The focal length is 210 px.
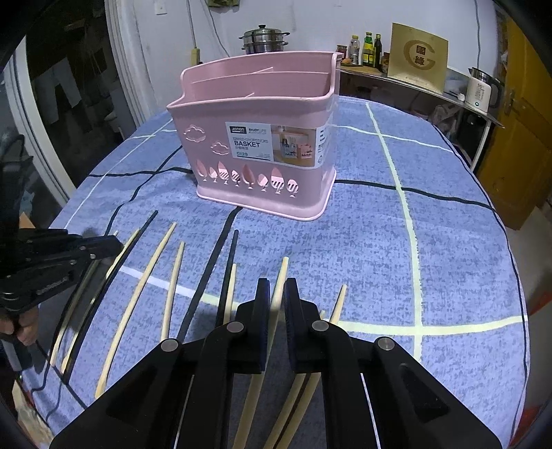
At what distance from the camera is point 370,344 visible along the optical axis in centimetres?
6.8

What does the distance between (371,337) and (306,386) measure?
2.11 inches

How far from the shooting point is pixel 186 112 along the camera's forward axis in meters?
0.15

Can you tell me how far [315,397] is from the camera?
10.0cm

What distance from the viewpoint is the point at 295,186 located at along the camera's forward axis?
17.3cm

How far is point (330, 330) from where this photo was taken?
0.07 metres

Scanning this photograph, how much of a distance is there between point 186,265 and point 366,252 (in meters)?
0.15

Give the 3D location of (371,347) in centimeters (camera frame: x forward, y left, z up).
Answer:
(6.7, -3.7, -4.5)

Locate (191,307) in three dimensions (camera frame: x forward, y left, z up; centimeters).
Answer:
(14.6, 6.3, -5.8)

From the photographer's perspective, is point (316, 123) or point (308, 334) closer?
point (308, 334)

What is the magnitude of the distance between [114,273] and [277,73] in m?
0.24

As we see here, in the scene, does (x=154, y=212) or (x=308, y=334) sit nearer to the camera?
(x=308, y=334)

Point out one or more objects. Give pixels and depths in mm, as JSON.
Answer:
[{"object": "counter", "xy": [449, 242], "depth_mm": 155}]

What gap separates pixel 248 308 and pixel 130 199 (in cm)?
24.8

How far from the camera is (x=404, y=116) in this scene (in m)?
0.35

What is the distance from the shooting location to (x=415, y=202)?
7.53 inches

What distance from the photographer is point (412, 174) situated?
0.735ft

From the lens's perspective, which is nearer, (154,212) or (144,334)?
(144,334)
